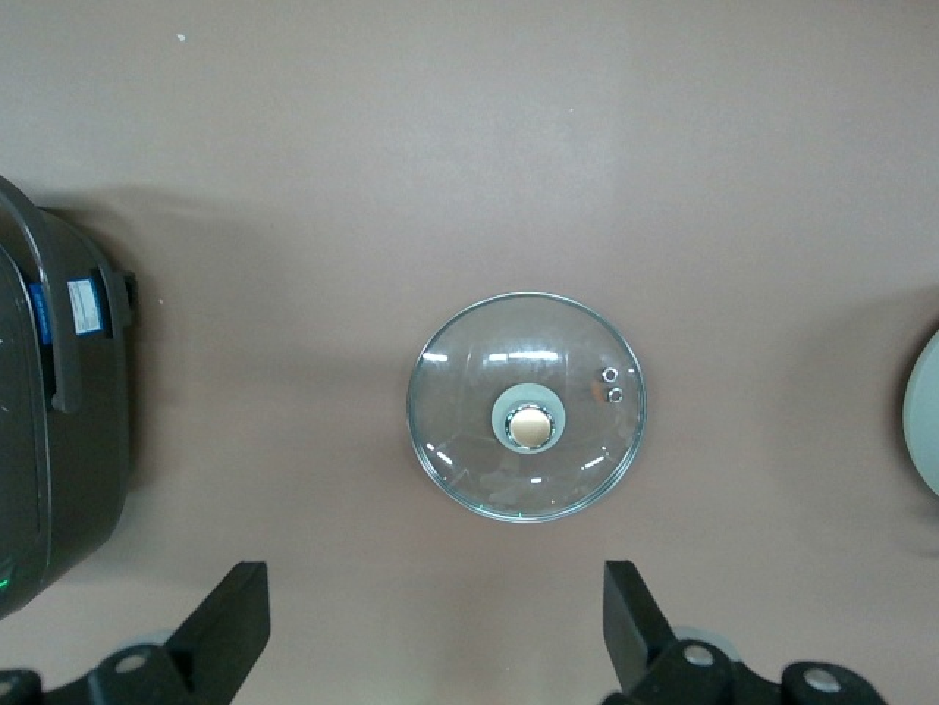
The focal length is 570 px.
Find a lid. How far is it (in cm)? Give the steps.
Location: (525, 392)
Opposite edges: (408, 407), (644, 407)
Size in pixels = 644 - 408 = 236 px
Physical size: about 23.7 cm
Depth = focal length * physical size / size in pixels = 570 * 23.7 / 236 = 57.2 cm
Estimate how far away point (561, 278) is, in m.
0.543
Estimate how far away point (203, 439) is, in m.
0.593
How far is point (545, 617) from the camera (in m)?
0.626
